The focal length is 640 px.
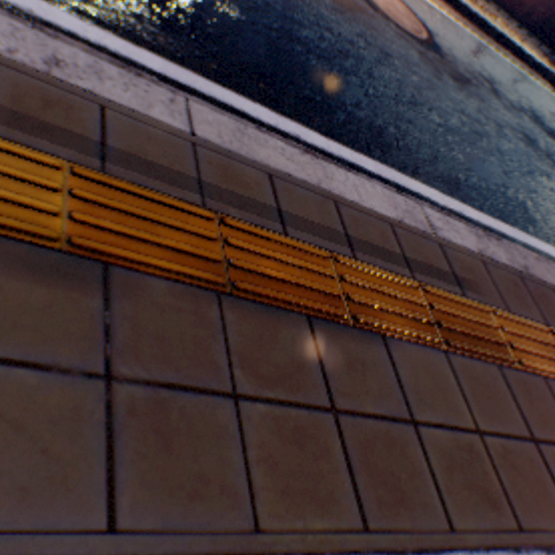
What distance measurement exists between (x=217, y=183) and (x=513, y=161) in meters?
4.46

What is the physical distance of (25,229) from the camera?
1.60 m

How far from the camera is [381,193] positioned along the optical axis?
3.03 meters

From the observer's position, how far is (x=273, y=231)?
227 cm

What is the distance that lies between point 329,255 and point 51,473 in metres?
1.31

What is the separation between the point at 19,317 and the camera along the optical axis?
1464 millimetres

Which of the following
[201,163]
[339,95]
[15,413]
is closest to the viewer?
[15,413]

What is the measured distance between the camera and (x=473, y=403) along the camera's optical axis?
2.38 m

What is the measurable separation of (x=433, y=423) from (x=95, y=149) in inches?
54.7

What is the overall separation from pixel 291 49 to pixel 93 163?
8.40 feet

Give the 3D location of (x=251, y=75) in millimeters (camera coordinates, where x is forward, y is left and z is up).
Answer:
(3462, 139, 1137)

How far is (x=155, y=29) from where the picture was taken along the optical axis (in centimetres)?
311

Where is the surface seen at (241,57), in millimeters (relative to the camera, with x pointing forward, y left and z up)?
(3527, 199, 1263)

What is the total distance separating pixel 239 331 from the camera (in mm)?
1859

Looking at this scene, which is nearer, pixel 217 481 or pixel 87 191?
pixel 217 481

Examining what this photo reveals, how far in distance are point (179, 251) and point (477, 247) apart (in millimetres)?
1991

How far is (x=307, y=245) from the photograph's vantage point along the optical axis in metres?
2.32

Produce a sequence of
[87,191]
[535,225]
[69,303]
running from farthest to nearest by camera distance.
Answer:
[535,225] → [87,191] → [69,303]

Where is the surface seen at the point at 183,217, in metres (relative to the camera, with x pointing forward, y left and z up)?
(2.01, 0.29, 0.20)

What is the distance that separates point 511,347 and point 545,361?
26 cm

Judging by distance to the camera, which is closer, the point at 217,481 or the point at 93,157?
the point at 217,481

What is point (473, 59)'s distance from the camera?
26.1 ft

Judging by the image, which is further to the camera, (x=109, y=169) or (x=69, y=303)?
(x=109, y=169)
